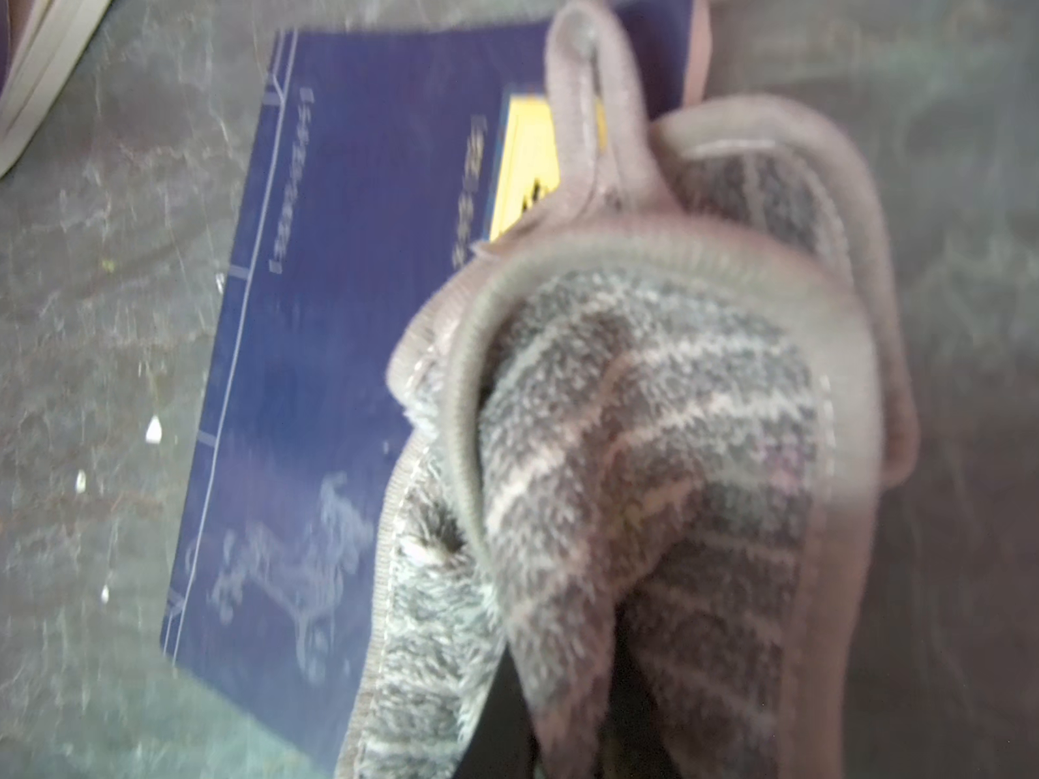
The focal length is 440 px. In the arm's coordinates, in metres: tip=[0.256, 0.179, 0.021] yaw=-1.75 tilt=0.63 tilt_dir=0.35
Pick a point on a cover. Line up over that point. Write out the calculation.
Cover: pixel (329, 305)
Where the gripper would land: (591, 611)
Gap right in the image ≈ -0.074 m
Gap up in the image ≈ 0.074 m
Image right, in the arm's axes = (cos(yaw), sin(yaw)) = (cos(-1.75), sin(-1.75)) = (-0.178, -0.984)
Image up, in the arm's axes = (-sin(yaw), cos(yaw)) = (0.984, -0.178)
Move = gap right × image right + gap up × image up = -0.074 × (-0.178, -0.984) + 0.074 × (0.984, -0.178) = (0.086, 0.060) m
Goal = tip + move = (0.256, 0.179) + (0.086, 0.060) = (0.342, 0.239) m
Length of the move = √(0.086² + 0.060²) = 0.105 m
Lined up before moving (within 0.02 m)? 0.105 ≥ 0.02, so no
